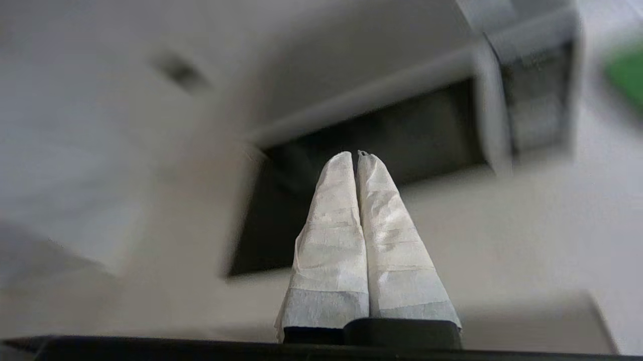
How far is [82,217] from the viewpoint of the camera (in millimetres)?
985

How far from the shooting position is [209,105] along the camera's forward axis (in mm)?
1034

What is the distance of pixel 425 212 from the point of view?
0.609 meters

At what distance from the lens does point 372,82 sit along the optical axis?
0.458 meters

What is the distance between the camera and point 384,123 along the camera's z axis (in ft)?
1.630

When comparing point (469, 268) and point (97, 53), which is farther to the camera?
point (97, 53)

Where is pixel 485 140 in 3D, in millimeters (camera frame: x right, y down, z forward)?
(258, -67, 511)

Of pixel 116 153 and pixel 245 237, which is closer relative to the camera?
pixel 245 237

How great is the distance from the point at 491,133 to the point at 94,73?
42.86 inches

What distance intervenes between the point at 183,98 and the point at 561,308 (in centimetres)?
106.0

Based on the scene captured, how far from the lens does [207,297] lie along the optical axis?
782 mm

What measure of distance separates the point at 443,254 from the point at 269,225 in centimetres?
42.3

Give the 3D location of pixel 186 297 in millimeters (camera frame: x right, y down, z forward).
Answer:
(-348, 292, 821)

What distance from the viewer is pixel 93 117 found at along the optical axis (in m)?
1.097

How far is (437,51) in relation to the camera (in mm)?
426

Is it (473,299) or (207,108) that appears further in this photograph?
(207,108)

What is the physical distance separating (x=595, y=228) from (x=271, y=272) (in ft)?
1.918

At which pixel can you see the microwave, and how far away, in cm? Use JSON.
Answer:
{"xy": [402, 126], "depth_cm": 50.2}
